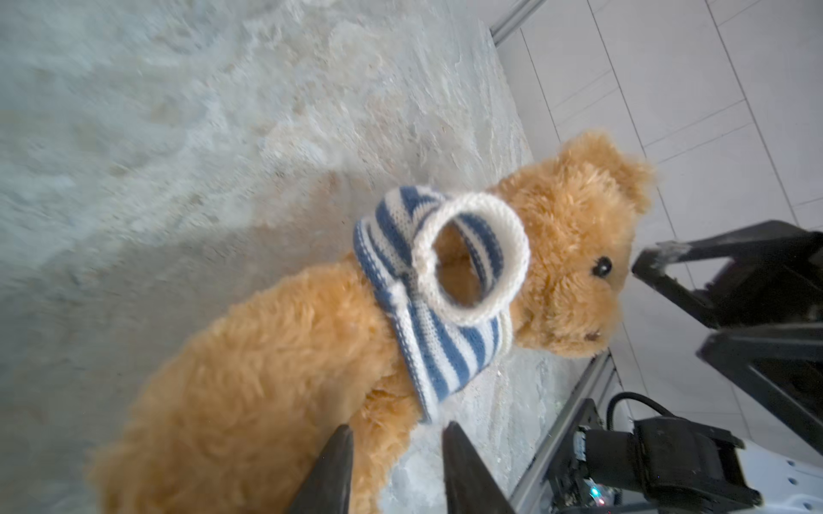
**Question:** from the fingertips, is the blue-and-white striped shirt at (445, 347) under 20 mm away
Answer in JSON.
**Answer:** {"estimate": false}

